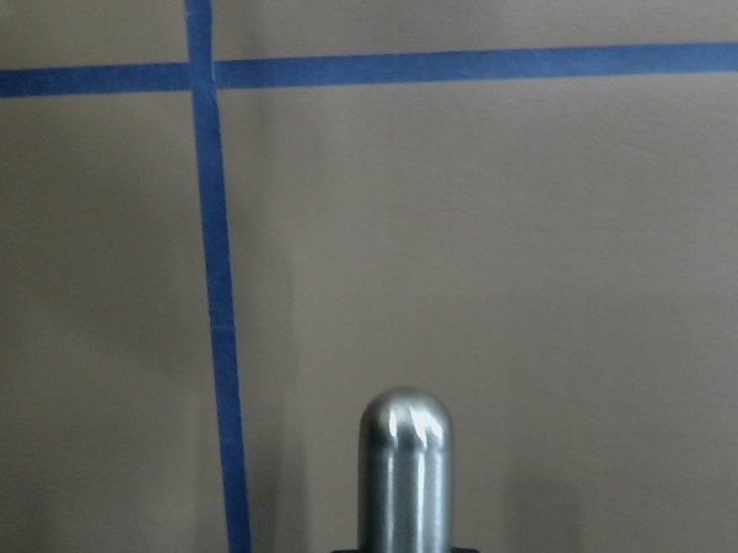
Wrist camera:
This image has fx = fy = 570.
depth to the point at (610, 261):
8.0 in
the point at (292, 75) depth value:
7.8 in
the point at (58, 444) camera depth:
8.9 in
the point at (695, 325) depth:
8.1 in
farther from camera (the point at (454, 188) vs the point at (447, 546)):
the point at (454, 188)
